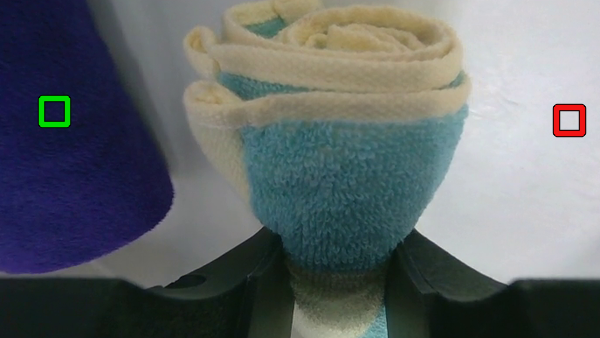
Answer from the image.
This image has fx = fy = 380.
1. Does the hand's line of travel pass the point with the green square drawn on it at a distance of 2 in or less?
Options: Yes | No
No
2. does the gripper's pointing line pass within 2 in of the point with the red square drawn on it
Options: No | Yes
No
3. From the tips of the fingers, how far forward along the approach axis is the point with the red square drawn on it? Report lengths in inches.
0.6 in.
